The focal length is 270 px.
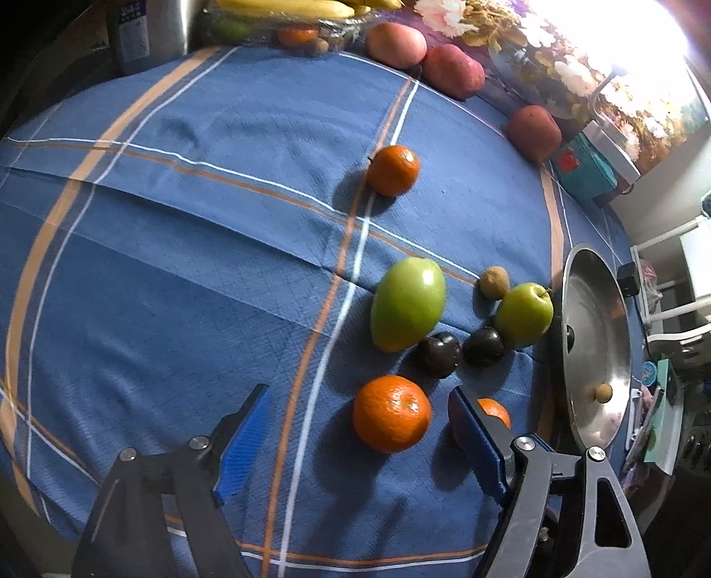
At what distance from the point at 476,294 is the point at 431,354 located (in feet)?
0.23

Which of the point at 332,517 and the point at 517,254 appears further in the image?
the point at 517,254

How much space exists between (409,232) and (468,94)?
241 mm

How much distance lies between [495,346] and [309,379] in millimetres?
116

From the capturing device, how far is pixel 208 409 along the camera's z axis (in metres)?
0.12

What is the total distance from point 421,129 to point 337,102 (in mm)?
80

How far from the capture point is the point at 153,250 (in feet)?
0.39

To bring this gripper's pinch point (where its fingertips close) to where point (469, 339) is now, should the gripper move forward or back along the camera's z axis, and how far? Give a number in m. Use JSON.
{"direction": "forward", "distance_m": 0.038}

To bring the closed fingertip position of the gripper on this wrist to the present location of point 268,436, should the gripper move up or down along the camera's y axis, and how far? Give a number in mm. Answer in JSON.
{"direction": "down", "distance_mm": 29}

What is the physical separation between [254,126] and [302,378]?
0.18 metres

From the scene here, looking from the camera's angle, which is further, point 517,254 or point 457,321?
point 517,254

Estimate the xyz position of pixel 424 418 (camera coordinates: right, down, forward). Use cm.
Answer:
(3.1, 5.1, 12.3)

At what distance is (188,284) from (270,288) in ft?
0.15

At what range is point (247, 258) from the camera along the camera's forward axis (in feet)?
0.45

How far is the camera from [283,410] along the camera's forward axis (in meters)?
0.13

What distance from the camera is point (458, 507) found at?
0.15m

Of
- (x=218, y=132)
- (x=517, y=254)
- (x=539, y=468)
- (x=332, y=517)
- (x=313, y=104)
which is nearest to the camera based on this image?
(x=539, y=468)

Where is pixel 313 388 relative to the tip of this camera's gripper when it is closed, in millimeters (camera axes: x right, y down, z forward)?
(-24, 5, 6)

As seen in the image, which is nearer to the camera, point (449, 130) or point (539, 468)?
point (539, 468)

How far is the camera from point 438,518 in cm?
14.0

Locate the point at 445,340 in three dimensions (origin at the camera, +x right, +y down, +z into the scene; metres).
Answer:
(0.049, 0.016, 0.149)

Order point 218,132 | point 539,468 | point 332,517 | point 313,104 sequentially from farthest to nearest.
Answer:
point 313,104
point 218,132
point 332,517
point 539,468

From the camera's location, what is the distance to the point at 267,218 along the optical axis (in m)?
0.15

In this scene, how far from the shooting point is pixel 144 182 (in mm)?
122

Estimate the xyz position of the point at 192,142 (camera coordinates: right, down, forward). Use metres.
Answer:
(-0.118, -0.121, 0.137)

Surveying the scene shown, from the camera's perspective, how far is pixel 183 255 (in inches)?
4.96

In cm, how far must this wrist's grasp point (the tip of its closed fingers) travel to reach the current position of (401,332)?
3.2
